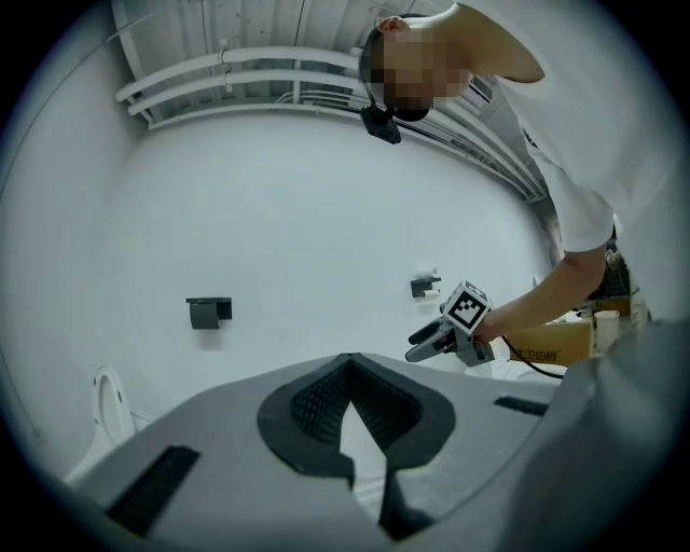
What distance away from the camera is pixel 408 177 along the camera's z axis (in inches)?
44.64

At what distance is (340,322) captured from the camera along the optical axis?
2.591 ft

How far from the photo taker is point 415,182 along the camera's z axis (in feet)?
3.755

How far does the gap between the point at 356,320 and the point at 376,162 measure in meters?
1.132

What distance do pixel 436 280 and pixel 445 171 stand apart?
1.251m

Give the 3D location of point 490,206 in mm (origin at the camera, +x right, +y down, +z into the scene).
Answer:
(1743, -822, 1491)

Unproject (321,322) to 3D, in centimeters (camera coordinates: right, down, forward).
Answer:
(-11.2, 23.4, 76.6)

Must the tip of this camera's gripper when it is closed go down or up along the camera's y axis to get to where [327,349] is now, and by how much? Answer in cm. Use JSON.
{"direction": "down", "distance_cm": 31.3}

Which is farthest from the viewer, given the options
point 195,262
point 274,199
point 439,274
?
point 439,274

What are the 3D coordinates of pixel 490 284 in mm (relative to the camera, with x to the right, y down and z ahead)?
(1324, 86, 1199)

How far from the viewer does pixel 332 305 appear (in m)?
0.796

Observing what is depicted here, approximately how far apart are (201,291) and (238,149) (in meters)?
0.929

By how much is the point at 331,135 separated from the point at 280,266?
1.083 meters

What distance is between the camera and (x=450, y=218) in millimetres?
1179

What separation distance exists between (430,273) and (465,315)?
708 mm

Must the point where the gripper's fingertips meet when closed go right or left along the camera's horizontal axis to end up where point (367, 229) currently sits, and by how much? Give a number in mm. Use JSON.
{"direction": "right", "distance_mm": 122}

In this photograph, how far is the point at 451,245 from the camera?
1117 mm

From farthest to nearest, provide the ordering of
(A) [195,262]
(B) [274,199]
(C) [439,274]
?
(C) [439,274] > (B) [274,199] > (A) [195,262]

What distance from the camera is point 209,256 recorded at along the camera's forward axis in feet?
2.200

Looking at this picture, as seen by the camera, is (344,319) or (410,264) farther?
(410,264)

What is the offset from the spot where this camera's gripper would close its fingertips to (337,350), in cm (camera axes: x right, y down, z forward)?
(-4.3, 32.5, 65.1)

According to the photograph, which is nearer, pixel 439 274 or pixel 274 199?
pixel 274 199

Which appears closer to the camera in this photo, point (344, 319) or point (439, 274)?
point (344, 319)

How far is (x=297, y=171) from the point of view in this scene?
2.892ft

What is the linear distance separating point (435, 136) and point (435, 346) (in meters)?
2.139

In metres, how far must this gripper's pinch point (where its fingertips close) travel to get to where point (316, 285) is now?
0.699

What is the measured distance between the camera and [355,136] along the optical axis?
108.3 cm
